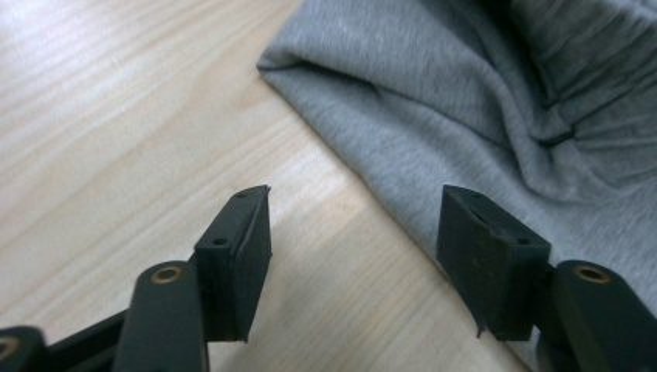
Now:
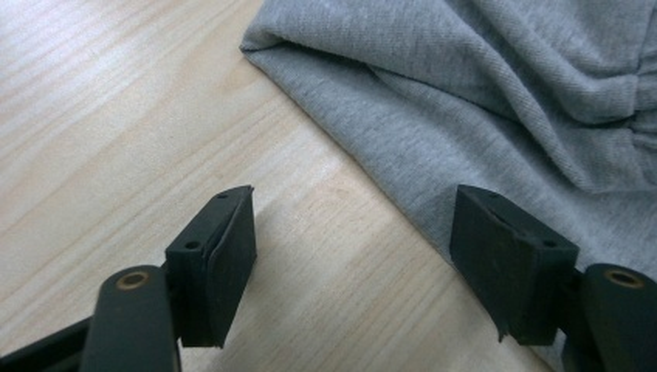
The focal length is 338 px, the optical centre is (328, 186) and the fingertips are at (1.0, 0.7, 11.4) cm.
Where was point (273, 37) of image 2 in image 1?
[291, 57]
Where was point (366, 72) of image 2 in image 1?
[374, 96]
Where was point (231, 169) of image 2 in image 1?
[246, 181]
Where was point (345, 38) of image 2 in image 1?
[363, 58]
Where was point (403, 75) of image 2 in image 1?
[412, 97]
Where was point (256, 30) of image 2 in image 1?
[276, 49]
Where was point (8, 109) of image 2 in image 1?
[28, 111]
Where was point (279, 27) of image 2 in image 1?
[300, 47]
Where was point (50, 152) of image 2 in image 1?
[70, 156]
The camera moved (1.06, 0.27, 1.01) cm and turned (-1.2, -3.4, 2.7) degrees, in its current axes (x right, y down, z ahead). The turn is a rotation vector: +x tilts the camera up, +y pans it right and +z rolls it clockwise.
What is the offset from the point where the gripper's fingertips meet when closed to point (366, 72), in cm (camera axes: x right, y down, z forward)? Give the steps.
In image 1: (374, 96)
Lens distortion: small
Corrected for the turn = (374, 96) rotated by (1.2, 3.4, -2.7) degrees = (390, 85)
Disparity in x = 390 - 366 = 24 px
Pixels from centre = 390 - 328 = 62 px
Depth = (focal length * move right - pixels from centre * move ahead) / disparity = (338 * 1.06 - 62 * 1.01) / 24 = (358.28 - 62.62) / 24 = 295.66 / 24 = 12.3 cm
Right of the camera = (x - centre x) * depth / focal length = (366 - 328) * 12.3 / 338 = 1.4 cm
Down from the camera = (y - centre y) * depth / focal length = (72 - 186) * 12.3 / 338 = -4.1 cm
Offset = (right, down, depth) - fingertips = (1.4, -4.1, 12.3) - (1.0, 0.7, 11.4) = (0.4, -4.8, 0.9) cm
Between the fingers? no
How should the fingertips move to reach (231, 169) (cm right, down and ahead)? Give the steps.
In image 1: (246, 181)
Lens distortion: small
Corrected for the turn = (246, 181) rotated by (1.2, 3.4, -2.7) degrees = (267, 177)
Disparity in x = 267 - 231 = 36 px
Pixels from centre = 267 - 328 = -61 px
Depth = (focal length * move right - pixels from centre * move ahead) / disparity = (338 * 1.06 - (-61) * 1.01) / 36 = (358.28 - (-61.61)) / 36 = 419.89 / 36 = 11.7 cm
Right of the camera = (x - centre x) * depth / focal length = (231 - 328) * 11.7 / 338 = -3.4 cm
Down from the camera = (y - centre y) * depth / focal length = (169 - 186) * 11.7 / 338 = -0.6 cm
Offset = (right, down, depth) - fingertips = (-3.4, -0.6, 11.7) - (1.0, 0.7, 11.4) = (-4.4, -1.3, 0.3) cm
Between the fingers? maybe
